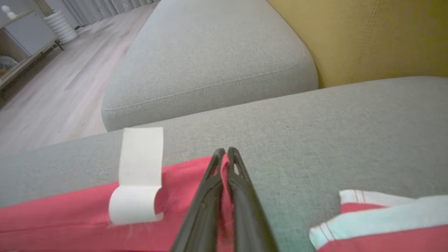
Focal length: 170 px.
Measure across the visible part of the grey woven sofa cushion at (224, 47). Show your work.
True size ≈ 48.8 cm
Edge pixels: (118, 69), (294, 33)
Size in pixels = sqrt((294 - 118)^2 + (69 - 33)^2) = 180 px
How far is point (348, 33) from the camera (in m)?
0.307
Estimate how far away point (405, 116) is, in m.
0.199
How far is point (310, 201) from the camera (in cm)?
15.4
